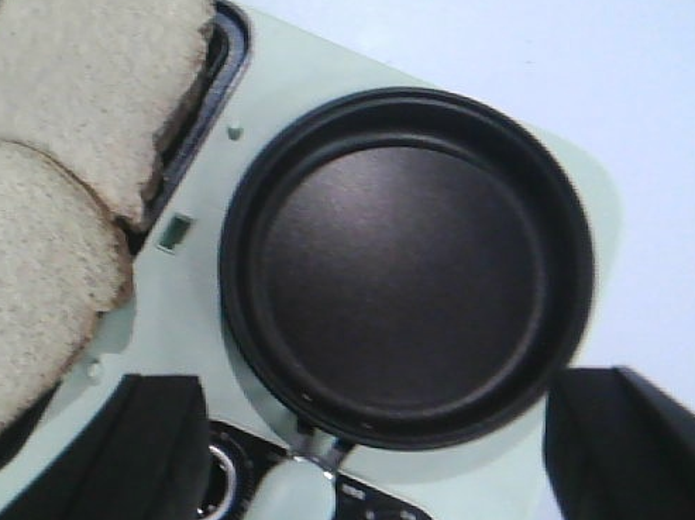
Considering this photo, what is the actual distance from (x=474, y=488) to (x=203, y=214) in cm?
16.4

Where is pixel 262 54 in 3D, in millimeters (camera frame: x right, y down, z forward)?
(-41, -100, 334)

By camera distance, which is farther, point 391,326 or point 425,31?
point 425,31

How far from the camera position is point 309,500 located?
0.249m

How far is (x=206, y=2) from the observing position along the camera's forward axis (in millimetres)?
321

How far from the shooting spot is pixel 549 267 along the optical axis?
1.040ft

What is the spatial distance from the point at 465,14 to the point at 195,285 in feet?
0.791

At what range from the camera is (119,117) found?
0.992 ft

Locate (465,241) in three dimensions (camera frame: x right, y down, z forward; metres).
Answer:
(0.055, -0.009, 0.322)

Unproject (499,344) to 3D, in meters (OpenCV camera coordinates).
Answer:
(0.068, 0.038, 0.309)

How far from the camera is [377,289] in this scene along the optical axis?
1.022ft

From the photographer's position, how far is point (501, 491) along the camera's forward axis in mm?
288

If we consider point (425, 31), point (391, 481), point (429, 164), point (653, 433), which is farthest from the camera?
point (425, 31)

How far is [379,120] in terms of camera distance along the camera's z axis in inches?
12.56

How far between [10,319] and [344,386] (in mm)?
134

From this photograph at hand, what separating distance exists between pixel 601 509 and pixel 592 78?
1.235ft

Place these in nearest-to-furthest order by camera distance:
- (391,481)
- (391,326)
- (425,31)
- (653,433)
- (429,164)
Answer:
1. (653,433)
2. (391,481)
3. (391,326)
4. (429,164)
5. (425,31)

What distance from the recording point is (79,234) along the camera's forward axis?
0.911 ft

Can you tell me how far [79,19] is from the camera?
0.316 meters

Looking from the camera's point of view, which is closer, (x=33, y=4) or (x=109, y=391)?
(x=109, y=391)

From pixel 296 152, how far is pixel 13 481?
0.173m

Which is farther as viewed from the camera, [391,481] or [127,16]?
[127,16]

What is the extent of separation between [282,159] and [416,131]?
0.222 feet
